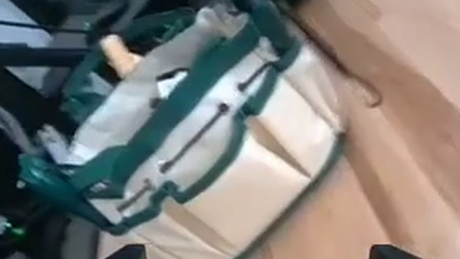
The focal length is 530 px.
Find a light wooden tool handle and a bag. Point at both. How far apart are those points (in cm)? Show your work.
Light wooden tool handle: pixel (122, 59), depth ~ 45.2 cm
Bag: pixel (204, 146), depth ~ 36.2 cm
Offset in the image plane ~ 10.8 cm
Depth offset = 45.2 - 36.2 = 9.0 cm
Total distance = sqrt(offset in the image plane**2 + depth offset**2) = sqrt(10.8**2 + 9.0**2) = 14.1 cm
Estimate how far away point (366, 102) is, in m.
0.443
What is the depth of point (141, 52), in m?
0.450
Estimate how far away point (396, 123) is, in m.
0.403
